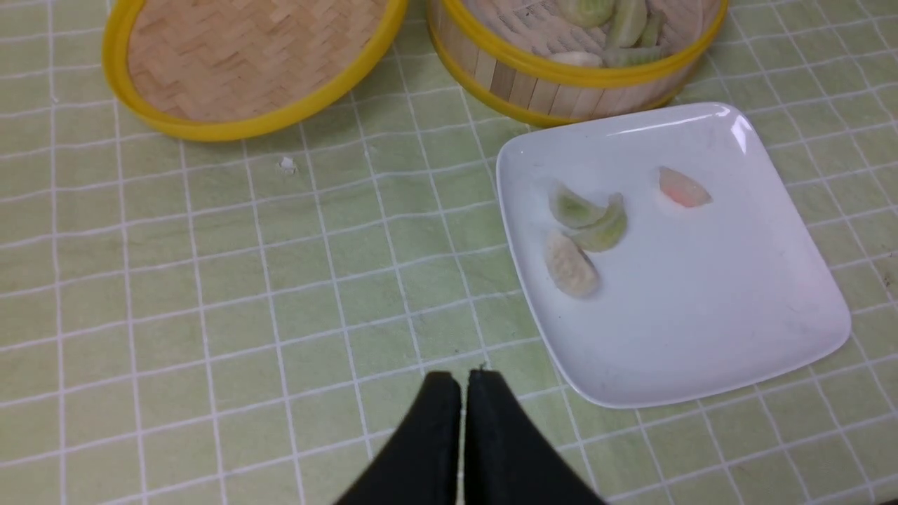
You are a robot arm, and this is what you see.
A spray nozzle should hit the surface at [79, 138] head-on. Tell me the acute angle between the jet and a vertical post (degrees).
About 0°
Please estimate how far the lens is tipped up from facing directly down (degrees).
About 25°
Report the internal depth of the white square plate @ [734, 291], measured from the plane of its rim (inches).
About 0.7 inches
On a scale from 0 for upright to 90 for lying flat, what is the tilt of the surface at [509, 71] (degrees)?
About 3°
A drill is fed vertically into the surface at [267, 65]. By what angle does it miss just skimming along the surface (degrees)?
About 70°
